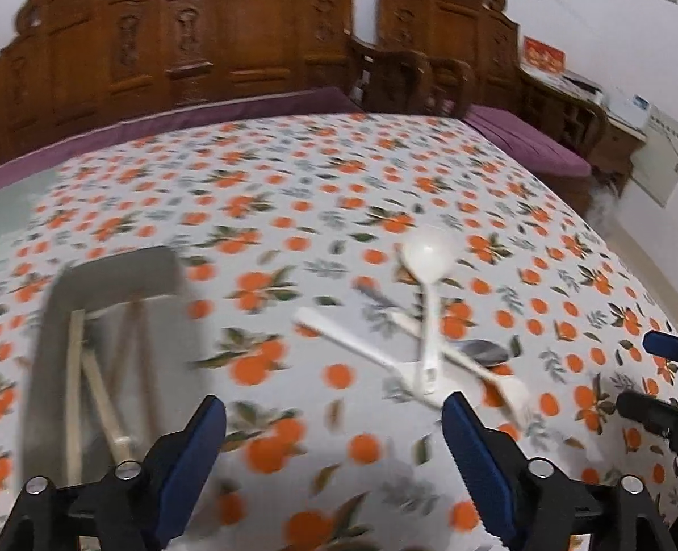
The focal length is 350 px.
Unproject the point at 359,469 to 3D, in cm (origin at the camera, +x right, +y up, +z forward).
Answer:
(1.3, -12.0, 19.4)

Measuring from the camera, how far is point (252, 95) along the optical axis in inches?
43.57

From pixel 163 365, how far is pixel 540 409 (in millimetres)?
296

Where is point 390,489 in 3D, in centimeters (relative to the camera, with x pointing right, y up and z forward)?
(3.2, -13.1, 18.5)

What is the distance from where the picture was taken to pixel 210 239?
34.2 cm

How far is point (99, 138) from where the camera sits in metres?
0.868

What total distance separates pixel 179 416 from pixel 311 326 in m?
0.122

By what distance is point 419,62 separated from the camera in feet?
2.314

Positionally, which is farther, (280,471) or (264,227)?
(264,227)

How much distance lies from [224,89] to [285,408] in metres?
1.188

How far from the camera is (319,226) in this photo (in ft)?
1.209

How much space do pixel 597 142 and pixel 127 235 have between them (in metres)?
1.433

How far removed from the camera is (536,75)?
4.170 feet

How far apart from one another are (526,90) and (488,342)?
1.526 meters

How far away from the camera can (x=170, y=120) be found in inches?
36.86

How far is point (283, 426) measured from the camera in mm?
211

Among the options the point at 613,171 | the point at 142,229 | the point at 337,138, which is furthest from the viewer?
the point at 613,171

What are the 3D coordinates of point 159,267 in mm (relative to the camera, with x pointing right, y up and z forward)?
(-146, 9, 258)

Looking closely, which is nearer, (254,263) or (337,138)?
(254,263)

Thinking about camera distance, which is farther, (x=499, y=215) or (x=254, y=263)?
(x=499, y=215)

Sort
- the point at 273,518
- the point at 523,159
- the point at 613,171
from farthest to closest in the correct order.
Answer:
1. the point at 613,171
2. the point at 523,159
3. the point at 273,518

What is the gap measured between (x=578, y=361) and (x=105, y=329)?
426 millimetres

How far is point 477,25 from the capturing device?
3.774 ft
